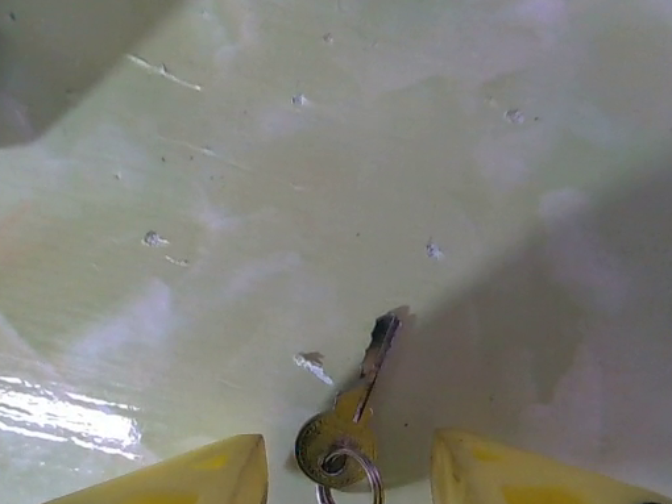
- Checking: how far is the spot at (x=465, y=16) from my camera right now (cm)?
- 10.2 cm
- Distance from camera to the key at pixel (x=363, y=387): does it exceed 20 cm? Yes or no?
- no
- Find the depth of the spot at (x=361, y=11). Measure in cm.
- 10.1 cm
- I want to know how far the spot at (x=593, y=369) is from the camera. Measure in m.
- 0.100 m
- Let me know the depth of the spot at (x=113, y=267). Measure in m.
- 0.099 m
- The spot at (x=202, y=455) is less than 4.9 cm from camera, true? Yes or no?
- no
